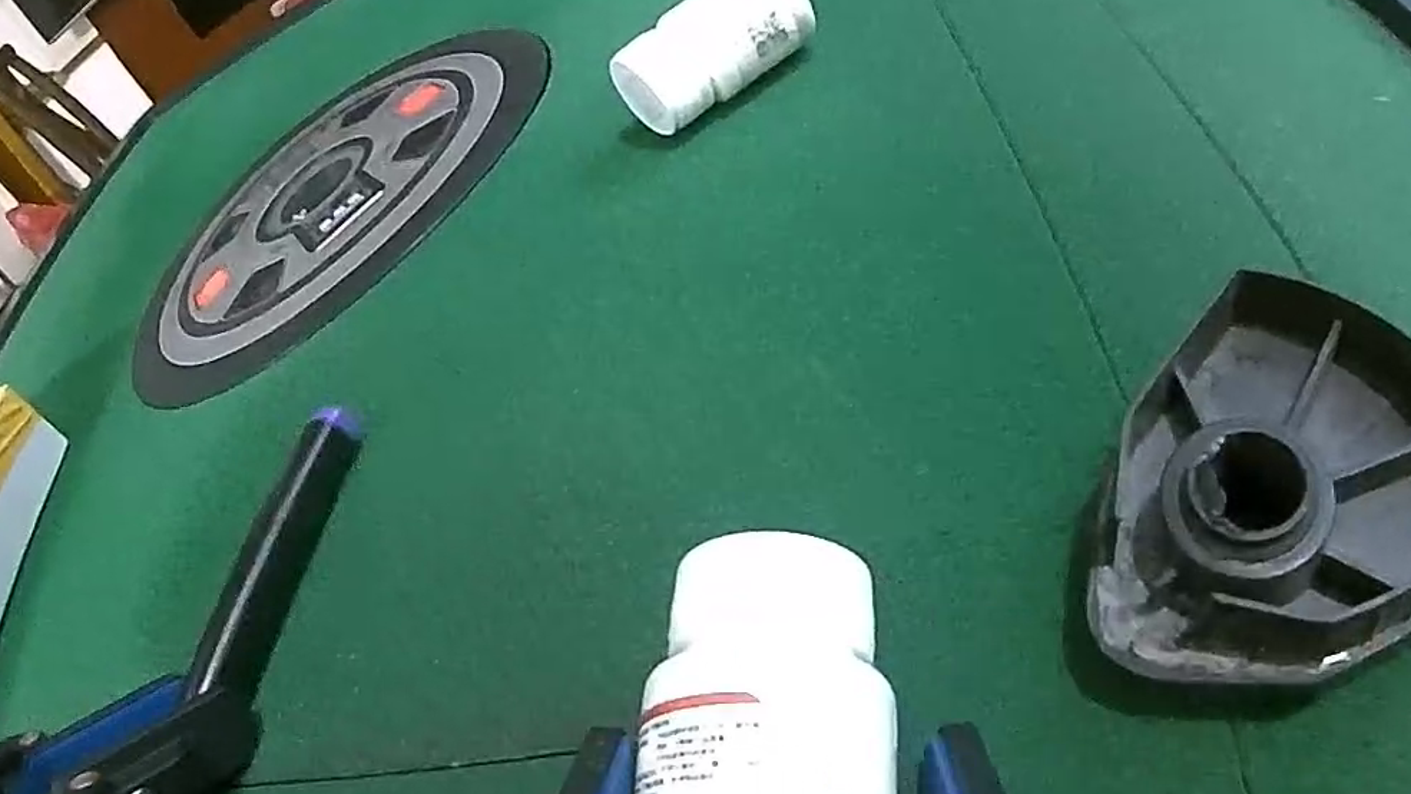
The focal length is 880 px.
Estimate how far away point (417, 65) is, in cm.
37.8
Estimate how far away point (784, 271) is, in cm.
20.2
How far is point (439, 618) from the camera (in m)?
0.179
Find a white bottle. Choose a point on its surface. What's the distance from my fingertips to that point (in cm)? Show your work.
Where the fingertips would meet: pixel (793, 760), depth ≈ 12.9 cm
White bottle: pixel (762, 790), depth ≈ 10.0 cm
Ahead = object depth − fingertip depth = 10.0 − 12.9 = -2.9 cm
Right of the fingertips ≈ -0.4 cm
Down from the fingertips ≈ -0.5 cm
Straight-line distance = √(ahead² + right² + down²) = √((-2.9)² + (-0.4)² + (-0.5)²) = 3.0 cm
